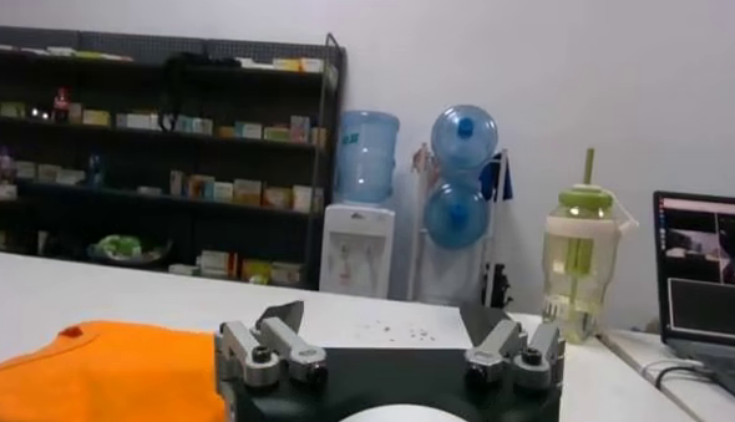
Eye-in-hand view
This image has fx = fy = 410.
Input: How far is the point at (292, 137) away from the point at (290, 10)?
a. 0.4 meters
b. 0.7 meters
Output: b.
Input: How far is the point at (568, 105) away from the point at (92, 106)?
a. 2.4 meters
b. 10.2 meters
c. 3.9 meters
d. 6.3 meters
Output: a.
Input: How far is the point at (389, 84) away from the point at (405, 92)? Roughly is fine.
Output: 0.1 meters.
